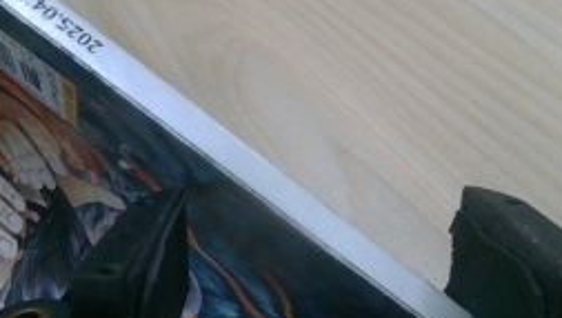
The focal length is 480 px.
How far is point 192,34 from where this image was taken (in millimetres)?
252

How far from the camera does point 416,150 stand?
0.657 feet

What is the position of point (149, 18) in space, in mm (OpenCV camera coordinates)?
(-70, -75, 262)

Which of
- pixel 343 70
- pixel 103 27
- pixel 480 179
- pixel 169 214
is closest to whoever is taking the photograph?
pixel 169 214

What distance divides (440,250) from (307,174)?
0.197 feet

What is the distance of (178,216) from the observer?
87mm

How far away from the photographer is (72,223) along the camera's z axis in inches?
6.11

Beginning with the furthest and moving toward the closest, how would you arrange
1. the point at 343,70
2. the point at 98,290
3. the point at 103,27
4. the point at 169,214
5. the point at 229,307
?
1. the point at 103,27
2. the point at 343,70
3. the point at 229,307
4. the point at 169,214
5. the point at 98,290

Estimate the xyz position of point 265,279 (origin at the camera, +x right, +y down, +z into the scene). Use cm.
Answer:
(-0.4, 3.1, 12.3)

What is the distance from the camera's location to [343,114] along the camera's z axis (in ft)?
0.702

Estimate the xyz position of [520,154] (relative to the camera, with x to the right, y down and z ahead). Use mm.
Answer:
(96, -2, 194)

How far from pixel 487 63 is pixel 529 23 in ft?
0.107

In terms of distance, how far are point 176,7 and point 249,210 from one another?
19.7cm

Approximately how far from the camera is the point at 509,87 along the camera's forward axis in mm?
211

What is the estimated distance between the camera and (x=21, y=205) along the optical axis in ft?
0.530

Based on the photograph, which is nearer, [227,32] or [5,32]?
[5,32]

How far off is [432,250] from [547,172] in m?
0.057

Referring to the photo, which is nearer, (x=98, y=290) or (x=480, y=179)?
(x=98, y=290)

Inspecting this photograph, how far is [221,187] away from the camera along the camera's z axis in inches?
3.91

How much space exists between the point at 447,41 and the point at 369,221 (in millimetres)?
100

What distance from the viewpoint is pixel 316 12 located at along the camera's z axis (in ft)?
0.819

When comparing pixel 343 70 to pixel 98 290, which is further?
pixel 343 70
